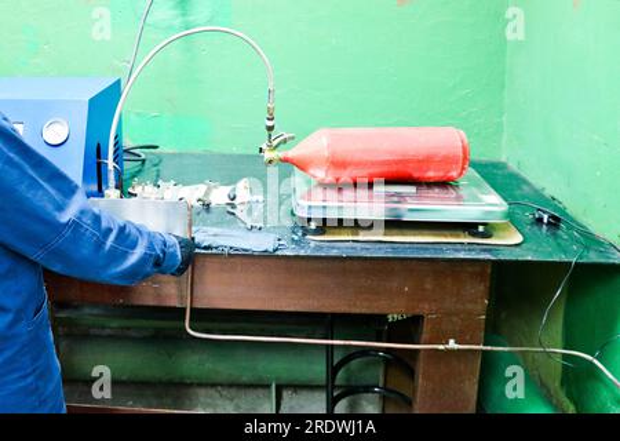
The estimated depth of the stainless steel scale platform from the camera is 7 feet.
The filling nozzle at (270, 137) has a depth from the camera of 7 feet.
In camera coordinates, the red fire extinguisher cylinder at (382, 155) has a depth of 7 feet.
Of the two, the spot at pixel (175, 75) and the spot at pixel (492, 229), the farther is the spot at pixel (175, 75).
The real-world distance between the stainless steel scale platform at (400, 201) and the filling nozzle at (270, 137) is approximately 1 foot.
